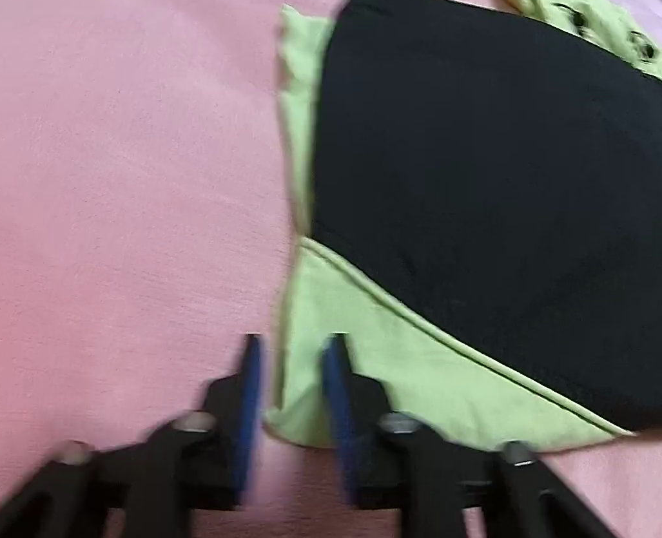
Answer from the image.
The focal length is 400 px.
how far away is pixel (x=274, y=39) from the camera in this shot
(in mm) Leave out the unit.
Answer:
208
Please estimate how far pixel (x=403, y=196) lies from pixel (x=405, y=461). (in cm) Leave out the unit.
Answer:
10.1
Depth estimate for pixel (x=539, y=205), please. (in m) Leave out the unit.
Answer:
0.159
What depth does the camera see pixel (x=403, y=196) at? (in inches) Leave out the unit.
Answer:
5.8
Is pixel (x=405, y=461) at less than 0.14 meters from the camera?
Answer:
yes
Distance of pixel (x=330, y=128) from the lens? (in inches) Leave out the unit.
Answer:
6.4
